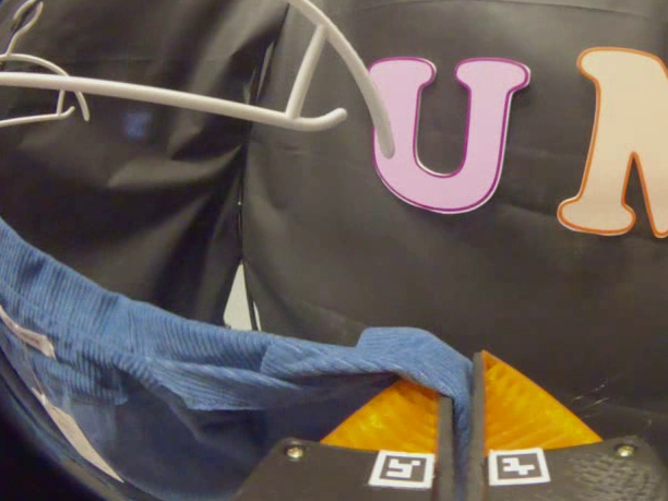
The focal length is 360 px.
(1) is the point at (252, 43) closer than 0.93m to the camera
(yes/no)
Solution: Yes.
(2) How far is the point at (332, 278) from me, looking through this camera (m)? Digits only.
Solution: 0.722
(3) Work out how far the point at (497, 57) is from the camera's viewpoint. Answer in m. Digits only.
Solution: 0.398
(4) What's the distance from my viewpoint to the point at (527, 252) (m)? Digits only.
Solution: 0.453
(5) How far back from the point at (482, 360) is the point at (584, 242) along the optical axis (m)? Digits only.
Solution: 0.269
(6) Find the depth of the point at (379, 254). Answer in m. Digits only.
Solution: 0.630
